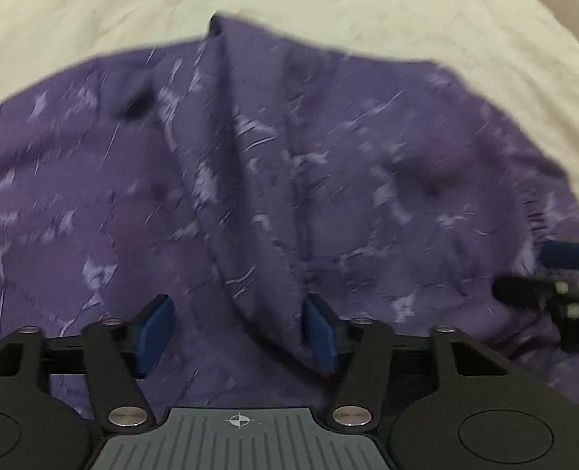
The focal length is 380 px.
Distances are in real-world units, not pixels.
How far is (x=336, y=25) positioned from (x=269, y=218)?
26.1 cm

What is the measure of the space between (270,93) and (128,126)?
76 mm

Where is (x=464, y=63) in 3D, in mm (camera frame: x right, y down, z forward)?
(200, -185, 362)

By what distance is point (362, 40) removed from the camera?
32.1 centimetres

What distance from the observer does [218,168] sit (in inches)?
6.43

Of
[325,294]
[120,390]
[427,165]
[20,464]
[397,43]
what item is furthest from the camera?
[397,43]

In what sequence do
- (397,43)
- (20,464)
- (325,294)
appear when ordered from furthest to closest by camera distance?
(397,43), (325,294), (20,464)

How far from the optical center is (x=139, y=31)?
0.255 meters

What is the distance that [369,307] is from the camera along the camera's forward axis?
6.41 inches

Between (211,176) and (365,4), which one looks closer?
(211,176)

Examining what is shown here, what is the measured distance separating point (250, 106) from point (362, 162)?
68 millimetres

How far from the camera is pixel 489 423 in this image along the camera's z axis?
0.059m

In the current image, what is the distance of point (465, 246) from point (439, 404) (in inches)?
6.04

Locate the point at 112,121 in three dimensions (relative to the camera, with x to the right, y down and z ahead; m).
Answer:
(-0.092, -0.060, 0.179)

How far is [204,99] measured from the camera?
178 millimetres

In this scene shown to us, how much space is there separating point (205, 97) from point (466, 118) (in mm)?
200

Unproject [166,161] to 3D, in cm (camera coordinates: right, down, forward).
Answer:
(-5.8, -3.5, 17.4)

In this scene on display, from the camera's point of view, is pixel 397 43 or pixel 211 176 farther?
pixel 397 43

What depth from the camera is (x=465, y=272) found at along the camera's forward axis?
0.192m

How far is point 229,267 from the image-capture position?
0.147 metres

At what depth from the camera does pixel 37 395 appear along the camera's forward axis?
0.192 feet

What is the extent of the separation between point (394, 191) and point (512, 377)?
142 mm

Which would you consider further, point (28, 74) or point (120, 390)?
point (28, 74)
